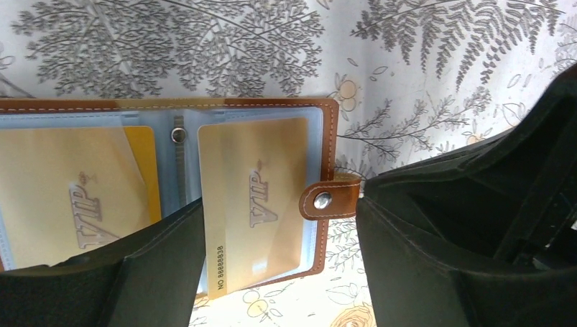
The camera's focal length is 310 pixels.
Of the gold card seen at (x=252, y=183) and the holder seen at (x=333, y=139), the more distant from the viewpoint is the holder.
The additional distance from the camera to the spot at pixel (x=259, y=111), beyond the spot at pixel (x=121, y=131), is 2.3 centimeters.
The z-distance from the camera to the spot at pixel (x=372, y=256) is 12.2 centimeters.
